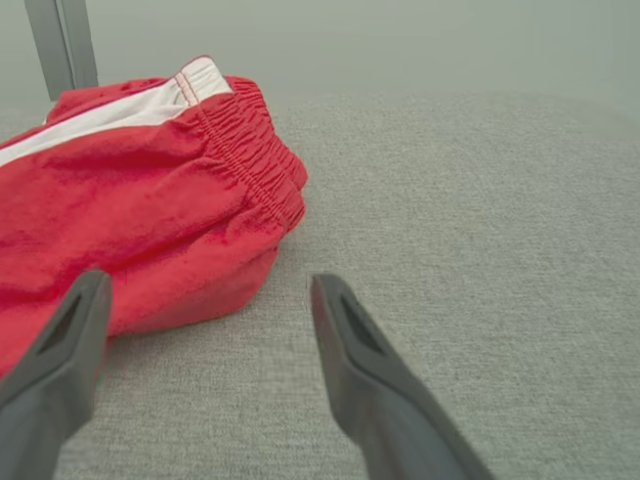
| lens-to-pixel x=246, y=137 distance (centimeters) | 20 |
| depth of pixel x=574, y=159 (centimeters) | 35 |
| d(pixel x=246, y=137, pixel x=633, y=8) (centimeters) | 70 |
